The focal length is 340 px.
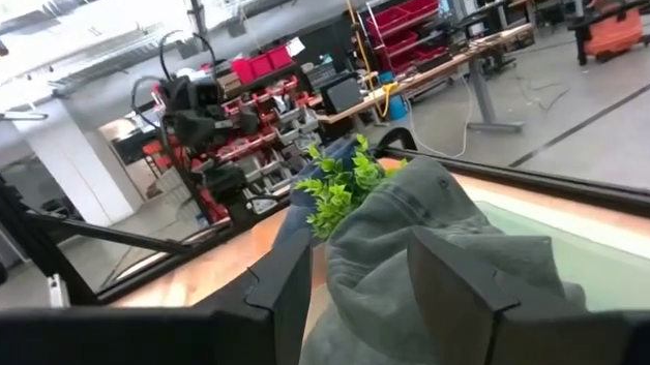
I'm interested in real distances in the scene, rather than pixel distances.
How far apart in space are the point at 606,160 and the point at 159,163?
3.15m

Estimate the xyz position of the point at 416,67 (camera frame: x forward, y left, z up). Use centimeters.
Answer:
(274.2, -75.2, 94.4)

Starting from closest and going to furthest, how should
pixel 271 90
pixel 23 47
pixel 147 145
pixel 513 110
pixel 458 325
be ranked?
1. pixel 458 325
2. pixel 271 90
3. pixel 147 145
4. pixel 513 110
5. pixel 23 47

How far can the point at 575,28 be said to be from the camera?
141.22 inches

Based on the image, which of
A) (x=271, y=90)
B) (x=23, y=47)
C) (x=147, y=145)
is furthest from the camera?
(x=23, y=47)

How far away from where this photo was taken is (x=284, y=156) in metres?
2.56

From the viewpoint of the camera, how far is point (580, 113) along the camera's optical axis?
265.2cm

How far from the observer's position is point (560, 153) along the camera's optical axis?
2211 millimetres

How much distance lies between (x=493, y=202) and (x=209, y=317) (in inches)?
18.39

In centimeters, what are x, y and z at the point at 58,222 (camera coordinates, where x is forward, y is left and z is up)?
(64.9, 52.4, -7.9)

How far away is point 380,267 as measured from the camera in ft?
0.64

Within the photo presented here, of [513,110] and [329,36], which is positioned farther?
[329,36]

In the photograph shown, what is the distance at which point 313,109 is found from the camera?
2720 millimetres

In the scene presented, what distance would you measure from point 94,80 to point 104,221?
2.11 metres

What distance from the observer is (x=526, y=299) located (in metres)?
0.06

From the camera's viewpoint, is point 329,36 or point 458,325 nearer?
point 458,325

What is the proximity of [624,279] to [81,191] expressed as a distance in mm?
6077

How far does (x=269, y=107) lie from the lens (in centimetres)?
240.0

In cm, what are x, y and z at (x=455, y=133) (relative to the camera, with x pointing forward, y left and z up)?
(342.6, -134.5, 50.0)

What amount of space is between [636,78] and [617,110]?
27.97 inches

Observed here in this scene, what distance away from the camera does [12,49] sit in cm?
408.3

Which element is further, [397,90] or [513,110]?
[513,110]

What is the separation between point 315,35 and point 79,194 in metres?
4.36
